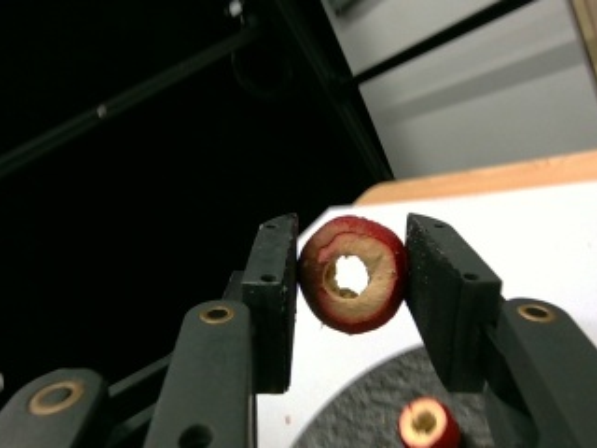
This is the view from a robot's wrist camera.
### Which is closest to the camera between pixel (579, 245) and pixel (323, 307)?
pixel (323, 307)

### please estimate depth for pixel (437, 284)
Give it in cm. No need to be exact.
8 cm

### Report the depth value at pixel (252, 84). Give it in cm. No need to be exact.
144 cm

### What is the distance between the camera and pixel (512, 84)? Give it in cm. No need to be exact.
132 cm

